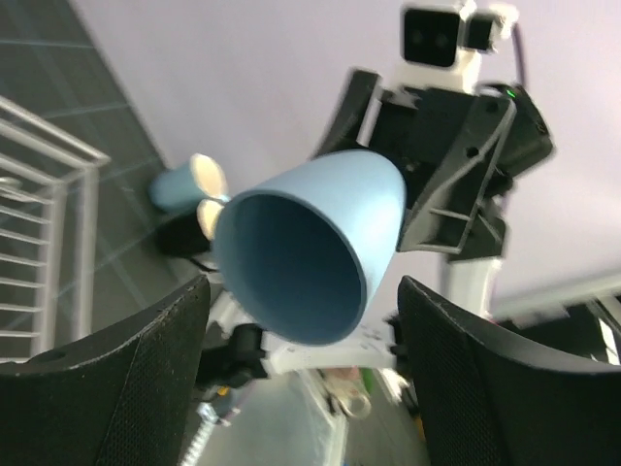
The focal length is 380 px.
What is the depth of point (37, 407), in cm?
5.2
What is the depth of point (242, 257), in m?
0.18
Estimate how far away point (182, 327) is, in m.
0.11
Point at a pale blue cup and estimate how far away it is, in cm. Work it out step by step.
Position in the image: (179, 188)
Edge pixels: (148, 192), (223, 174)
Size in the image = √((223 - 148)² + (192 - 174)²) = 77 px
Physical size ≈ 14.0 cm
Depth = focal length · physical size / size in the image = 380 · 14.0 / 77 = 69.1 cm
